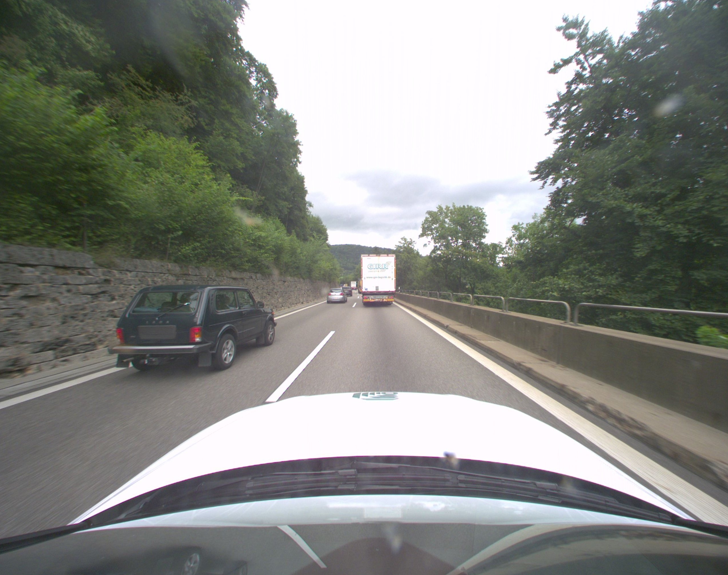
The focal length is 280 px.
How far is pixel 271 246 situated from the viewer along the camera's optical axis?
16.4 metres

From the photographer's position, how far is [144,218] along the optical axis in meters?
8.61

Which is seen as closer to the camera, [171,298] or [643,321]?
[171,298]

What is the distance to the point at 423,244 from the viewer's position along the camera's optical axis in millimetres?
35331

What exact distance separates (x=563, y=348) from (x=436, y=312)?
9.48 metres

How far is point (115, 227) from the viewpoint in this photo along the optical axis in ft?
25.8

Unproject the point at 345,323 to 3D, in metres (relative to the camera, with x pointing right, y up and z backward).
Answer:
(-0.77, -1.51, -11.67)

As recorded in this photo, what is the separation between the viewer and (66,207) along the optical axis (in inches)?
272

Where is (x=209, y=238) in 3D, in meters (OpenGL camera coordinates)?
(-6.32, 1.98, -11.58)

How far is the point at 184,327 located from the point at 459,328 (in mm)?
7505

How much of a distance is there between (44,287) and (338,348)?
588 cm

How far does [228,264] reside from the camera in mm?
12767

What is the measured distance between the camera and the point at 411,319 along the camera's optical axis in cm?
1268

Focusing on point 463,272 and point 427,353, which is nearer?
point 427,353

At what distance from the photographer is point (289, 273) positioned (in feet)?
77.0

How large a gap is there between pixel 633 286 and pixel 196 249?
16.1m

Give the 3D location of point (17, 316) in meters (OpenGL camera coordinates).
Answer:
(-6.01, -0.49, -5.01)

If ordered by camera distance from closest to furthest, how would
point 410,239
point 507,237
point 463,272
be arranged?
point 463,272 < point 507,237 < point 410,239

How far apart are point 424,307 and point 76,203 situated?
15.4m

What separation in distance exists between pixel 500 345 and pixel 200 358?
605cm

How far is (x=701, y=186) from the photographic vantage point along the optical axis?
8262 millimetres

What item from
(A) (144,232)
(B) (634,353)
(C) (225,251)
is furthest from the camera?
(C) (225,251)

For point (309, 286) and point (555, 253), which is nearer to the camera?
point (555, 253)
